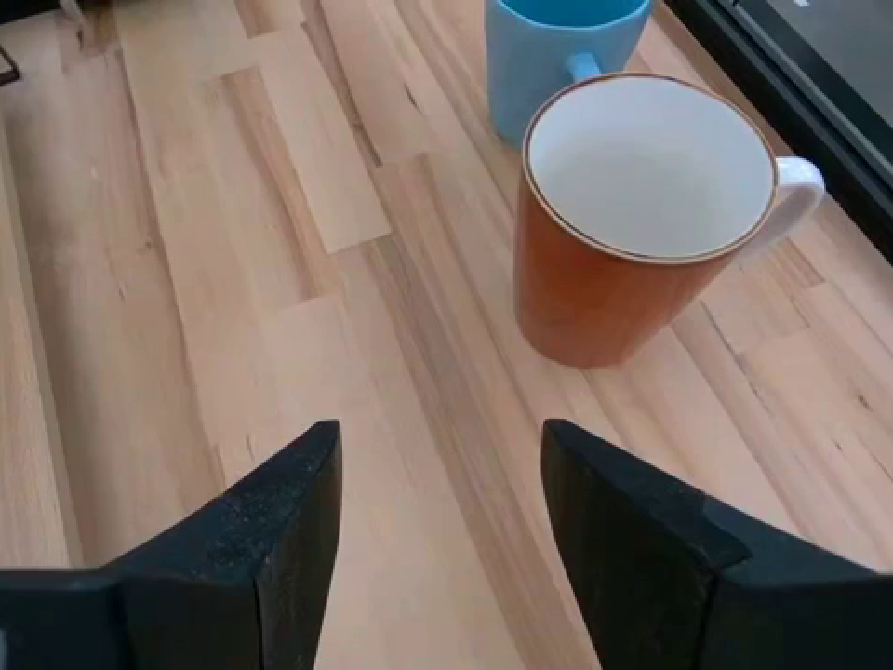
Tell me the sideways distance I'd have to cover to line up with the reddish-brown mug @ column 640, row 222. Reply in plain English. The side-to-side move that centers the gripper on the reddish-brown mug @ column 640, row 222 is 3.1 in right.
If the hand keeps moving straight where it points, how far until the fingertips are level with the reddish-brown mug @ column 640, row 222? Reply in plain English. The fingertips would draw level with the reddish-brown mug @ column 640, row 222 after a forward move of 5.0 in.
